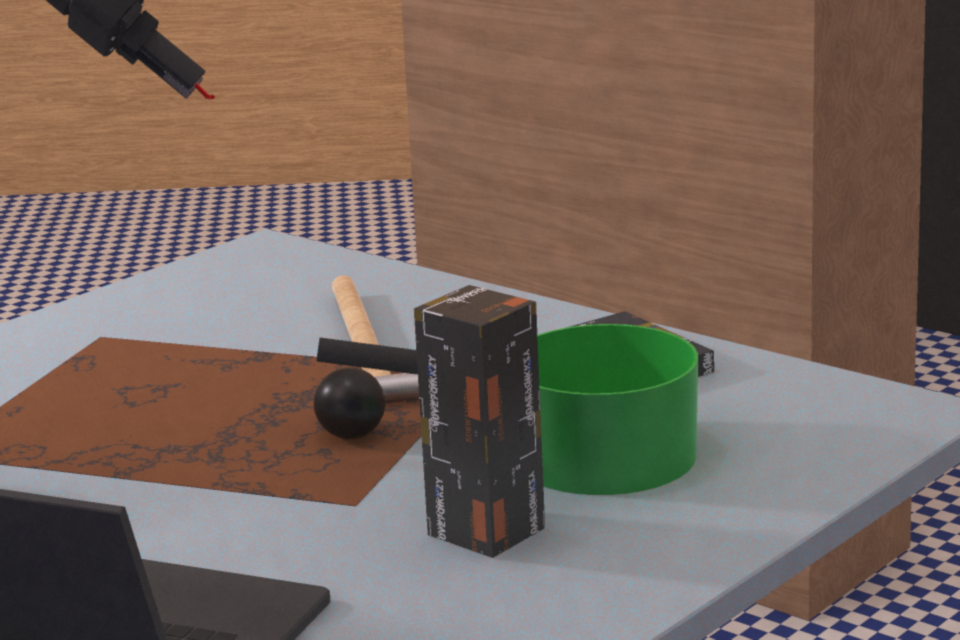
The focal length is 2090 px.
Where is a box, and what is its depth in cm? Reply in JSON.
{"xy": [480, 419], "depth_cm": 166.0}
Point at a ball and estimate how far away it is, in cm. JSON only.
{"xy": [349, 402], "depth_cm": 190.1}
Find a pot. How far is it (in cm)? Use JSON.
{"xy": [594, 424], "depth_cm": 177.7}
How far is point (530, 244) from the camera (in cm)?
331.9
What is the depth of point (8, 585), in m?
1.415
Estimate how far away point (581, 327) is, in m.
1.922
